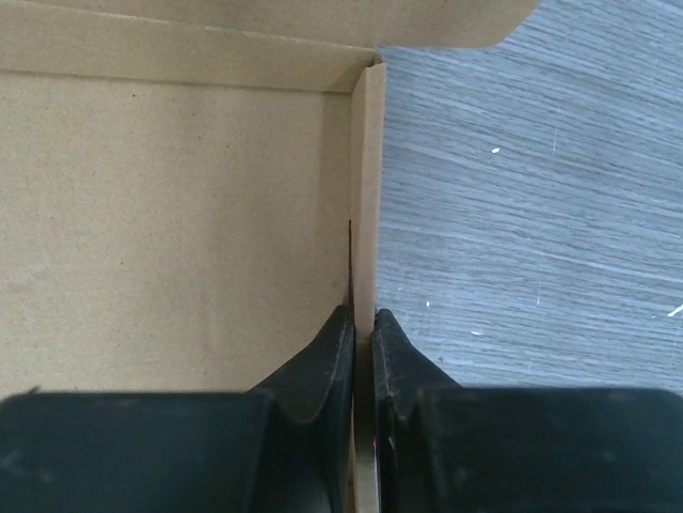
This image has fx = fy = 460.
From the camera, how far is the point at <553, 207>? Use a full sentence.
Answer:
The point at <553, 207> sits 16.2 centimetres from the camera.
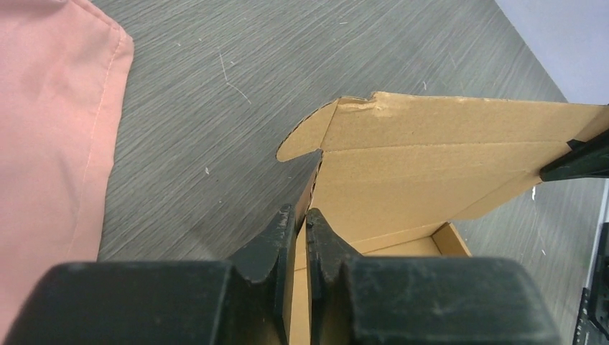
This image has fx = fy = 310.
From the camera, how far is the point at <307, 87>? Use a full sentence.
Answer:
The point at <307, 87> sits 33.3 centimetres from the camera.
